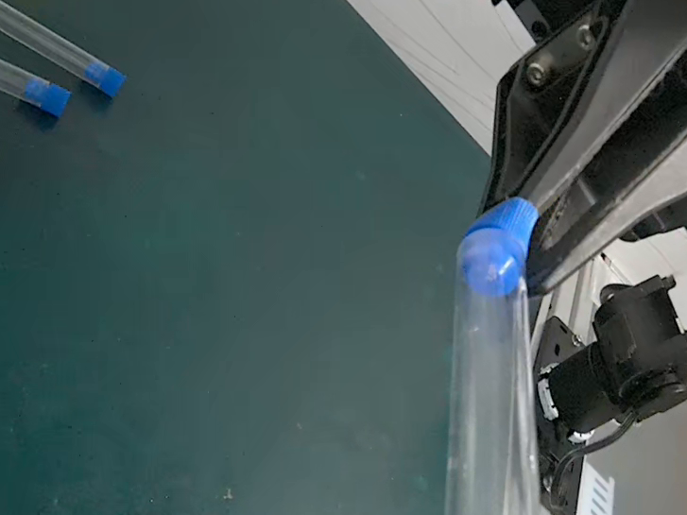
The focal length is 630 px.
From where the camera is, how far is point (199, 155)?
0.475 meters

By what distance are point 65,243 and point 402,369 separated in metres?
0.226

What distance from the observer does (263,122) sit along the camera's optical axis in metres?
0.532

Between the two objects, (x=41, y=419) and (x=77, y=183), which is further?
(x=77, y=183)

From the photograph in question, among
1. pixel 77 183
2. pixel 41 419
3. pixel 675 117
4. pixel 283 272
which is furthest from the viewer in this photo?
pixel 283 272

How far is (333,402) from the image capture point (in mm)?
424

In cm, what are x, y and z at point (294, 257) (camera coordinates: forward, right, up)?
(47.4, -3.0, -0.1)

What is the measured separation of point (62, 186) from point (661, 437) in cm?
59.1

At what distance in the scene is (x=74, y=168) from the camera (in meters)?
0.414

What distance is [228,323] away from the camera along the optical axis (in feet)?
1.353

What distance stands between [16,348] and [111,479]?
0.073m

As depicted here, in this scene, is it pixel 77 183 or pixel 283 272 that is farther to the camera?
pixel 283 272

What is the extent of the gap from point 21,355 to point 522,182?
0.276 m

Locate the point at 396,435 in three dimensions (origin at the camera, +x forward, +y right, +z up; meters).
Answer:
(0.437, 0.039, -0.115)

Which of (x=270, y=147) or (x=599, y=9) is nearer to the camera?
(x=599, y=9)

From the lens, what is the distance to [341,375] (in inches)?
17.29

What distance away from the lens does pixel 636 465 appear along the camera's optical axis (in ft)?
1.900

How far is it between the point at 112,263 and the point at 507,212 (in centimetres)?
27.6

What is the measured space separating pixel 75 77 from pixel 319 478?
28.2 cm

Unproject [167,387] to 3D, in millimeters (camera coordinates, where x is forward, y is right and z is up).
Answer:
(370, -90, -66)

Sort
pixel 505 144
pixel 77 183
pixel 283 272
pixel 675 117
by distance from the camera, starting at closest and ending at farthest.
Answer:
pixel 675 117
pixel 505 144
pixel 77 183
pixel 283 272

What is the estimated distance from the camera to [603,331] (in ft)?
1.587

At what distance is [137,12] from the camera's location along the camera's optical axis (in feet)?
1.697
